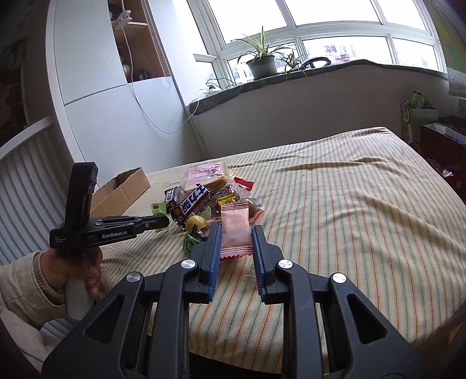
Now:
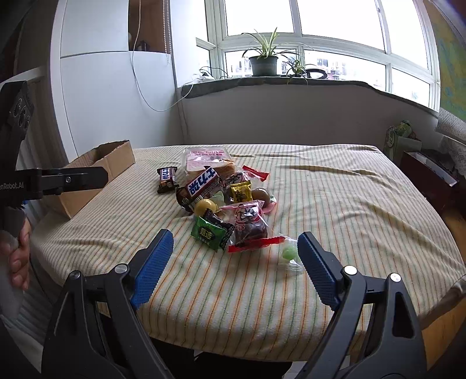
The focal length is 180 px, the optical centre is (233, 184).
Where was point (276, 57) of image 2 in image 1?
[272, 56]
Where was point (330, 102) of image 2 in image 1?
[335, 89]
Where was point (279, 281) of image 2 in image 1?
[247, 292]
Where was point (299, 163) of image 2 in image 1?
[297, 162]
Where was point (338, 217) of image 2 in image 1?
[327, 219]
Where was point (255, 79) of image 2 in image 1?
[256, 82]
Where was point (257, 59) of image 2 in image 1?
[253, 63]
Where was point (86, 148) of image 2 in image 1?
[106, 180]
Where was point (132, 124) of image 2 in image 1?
[147, 150]
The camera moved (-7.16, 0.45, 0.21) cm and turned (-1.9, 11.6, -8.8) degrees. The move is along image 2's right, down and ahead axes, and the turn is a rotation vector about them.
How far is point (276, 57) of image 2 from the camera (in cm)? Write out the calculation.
Match in image 1: (272, 56)
Lens distortion: too large to triangulate
Depth by eye ≈ 70.6 cm
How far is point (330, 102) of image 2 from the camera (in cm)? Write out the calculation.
Match in image 1: (335, 89)
Lens distortion: too large to triangulate
Depth by eye ≈ 65.8 cm
